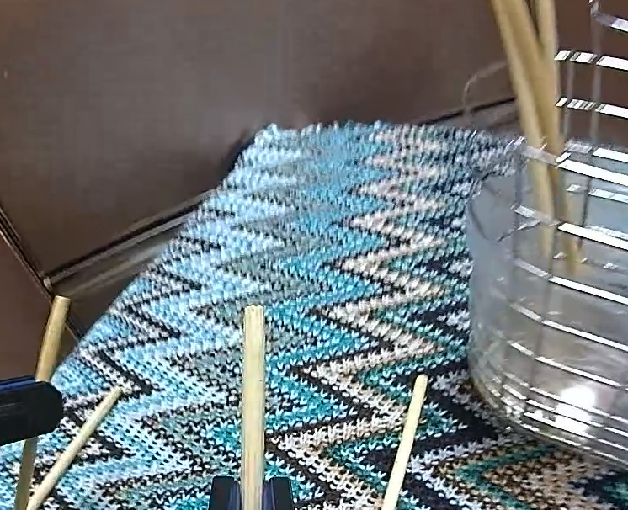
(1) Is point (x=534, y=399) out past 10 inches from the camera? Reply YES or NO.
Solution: NO
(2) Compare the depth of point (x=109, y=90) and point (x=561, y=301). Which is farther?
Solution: point (x=109, y=90)
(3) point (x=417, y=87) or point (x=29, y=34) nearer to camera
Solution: point (x=29, y=34)
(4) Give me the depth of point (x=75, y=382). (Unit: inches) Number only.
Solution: 10.5
